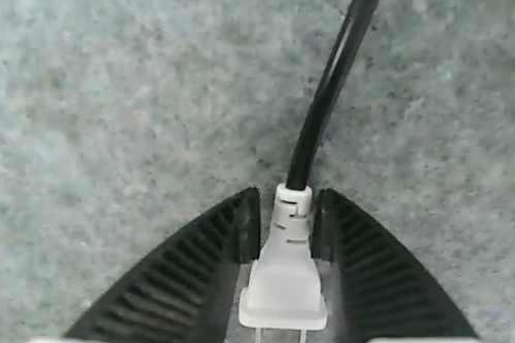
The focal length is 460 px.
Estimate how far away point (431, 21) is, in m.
0.109
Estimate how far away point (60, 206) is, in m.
0.124
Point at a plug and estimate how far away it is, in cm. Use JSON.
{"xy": [281, 299], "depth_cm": 11.7}
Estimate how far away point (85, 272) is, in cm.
13.1
